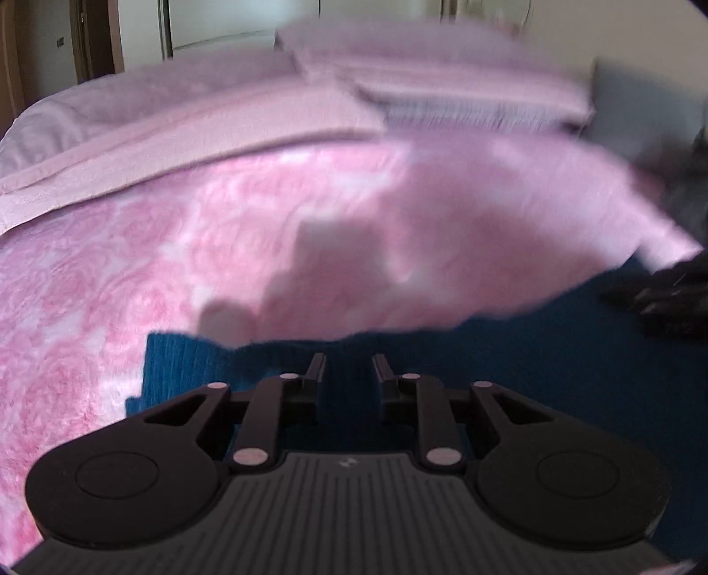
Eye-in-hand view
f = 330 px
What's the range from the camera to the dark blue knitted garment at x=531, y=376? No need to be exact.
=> ~155 mm
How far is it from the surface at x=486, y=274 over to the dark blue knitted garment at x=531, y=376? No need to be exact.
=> ~146 mm
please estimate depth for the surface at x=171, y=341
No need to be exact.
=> ~170 mm
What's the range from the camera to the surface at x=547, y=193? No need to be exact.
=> ~405 mm
